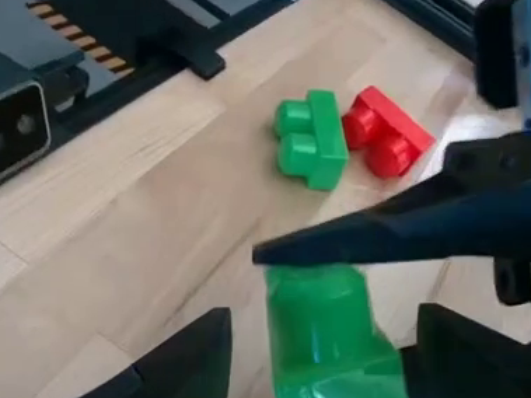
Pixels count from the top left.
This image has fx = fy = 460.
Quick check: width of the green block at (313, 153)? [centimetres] 4.1 cm
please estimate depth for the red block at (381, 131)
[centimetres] 33.2 cm
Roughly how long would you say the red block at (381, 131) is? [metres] 0.060 m
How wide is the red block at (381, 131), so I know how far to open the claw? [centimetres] 4.0 cm
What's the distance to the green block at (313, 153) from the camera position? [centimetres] 28.8 cm
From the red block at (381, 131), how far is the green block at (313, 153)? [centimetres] 7.4 cm
